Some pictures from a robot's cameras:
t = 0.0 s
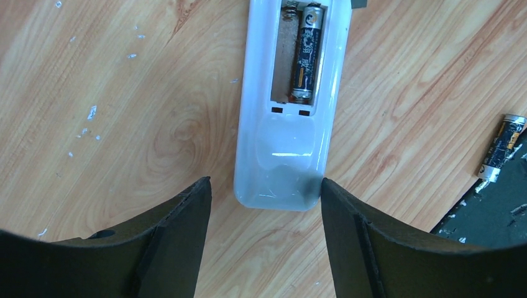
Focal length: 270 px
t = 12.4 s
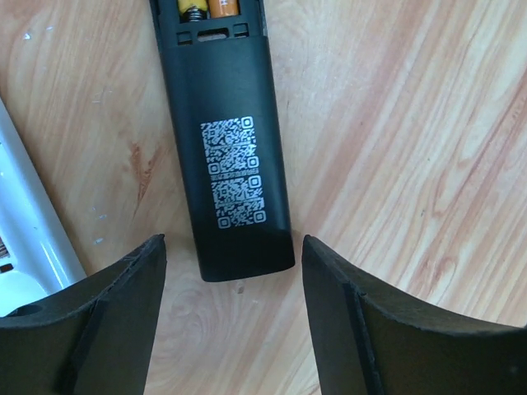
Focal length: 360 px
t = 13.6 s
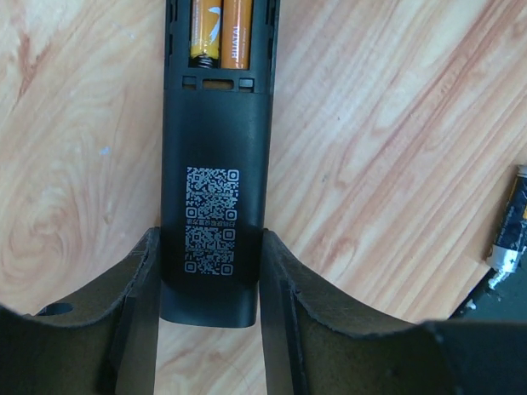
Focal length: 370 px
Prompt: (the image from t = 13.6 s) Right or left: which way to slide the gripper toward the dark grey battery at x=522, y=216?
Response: right

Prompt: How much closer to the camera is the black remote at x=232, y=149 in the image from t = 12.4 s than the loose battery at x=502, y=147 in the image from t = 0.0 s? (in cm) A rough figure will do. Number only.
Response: 3

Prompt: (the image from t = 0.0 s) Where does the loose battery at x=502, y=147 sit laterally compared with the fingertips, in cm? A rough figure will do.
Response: right by 14

